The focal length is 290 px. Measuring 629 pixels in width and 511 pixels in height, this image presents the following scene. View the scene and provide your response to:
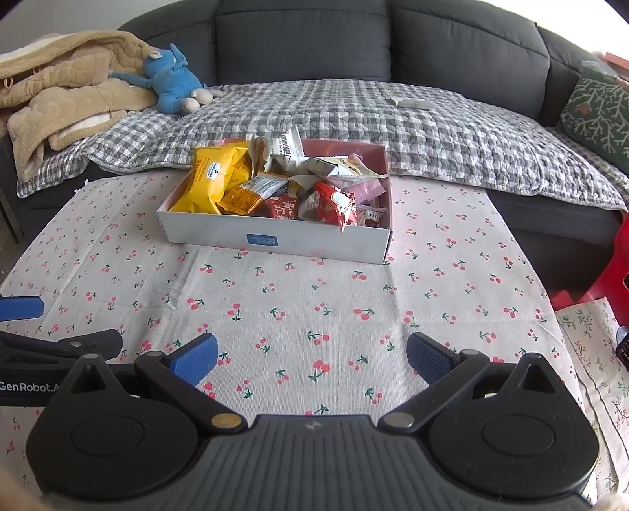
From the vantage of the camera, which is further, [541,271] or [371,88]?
[371,88]

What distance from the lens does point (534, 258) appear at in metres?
0.51

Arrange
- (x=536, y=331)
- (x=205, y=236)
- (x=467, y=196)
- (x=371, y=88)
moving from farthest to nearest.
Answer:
(x=371, y=88), (x=467, y=196), (x=205, y=236), (x=536, y=331)

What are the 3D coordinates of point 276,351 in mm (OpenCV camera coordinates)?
(-28, 66, 223)

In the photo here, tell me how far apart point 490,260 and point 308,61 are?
0.79 metres

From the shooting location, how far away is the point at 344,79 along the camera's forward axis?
0.73 m

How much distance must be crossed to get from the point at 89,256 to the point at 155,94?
26.57 inches

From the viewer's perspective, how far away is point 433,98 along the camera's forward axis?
619 millimetres

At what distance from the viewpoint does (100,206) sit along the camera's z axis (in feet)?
1.32

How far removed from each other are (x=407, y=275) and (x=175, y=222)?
0.827ft

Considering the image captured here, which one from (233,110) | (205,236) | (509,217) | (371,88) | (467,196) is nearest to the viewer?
(205,236)

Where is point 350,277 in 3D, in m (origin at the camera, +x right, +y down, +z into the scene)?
(0.036, 0.010, 0.278)

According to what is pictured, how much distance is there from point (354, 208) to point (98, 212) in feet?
1.37

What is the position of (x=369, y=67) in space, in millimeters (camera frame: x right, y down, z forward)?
(177, -616, 735)

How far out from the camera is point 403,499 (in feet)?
0.11

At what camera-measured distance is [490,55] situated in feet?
2.00

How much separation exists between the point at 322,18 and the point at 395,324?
929 mm

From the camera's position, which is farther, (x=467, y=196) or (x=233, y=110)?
(x=233, y=110)

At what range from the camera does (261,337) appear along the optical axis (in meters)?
0.23

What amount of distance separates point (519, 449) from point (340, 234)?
24.4cm

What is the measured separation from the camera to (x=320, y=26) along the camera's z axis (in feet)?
2.22

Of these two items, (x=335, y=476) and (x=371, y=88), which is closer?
(x=335, y=476)

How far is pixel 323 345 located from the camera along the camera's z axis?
8.88 inches
